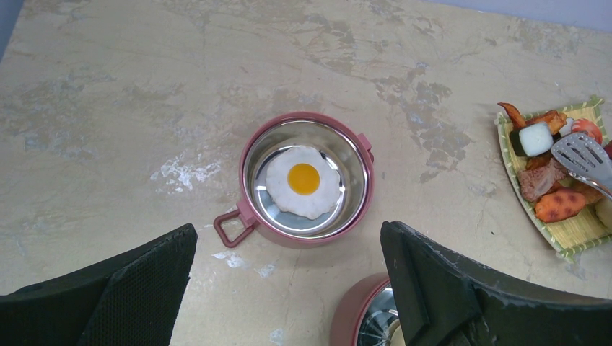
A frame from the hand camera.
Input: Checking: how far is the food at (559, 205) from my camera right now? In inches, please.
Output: I'd estimate 16.1 in.
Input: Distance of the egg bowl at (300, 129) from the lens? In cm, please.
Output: 35.9 cm or so.
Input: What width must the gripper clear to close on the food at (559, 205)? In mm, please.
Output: I'd estimate 36 mm.
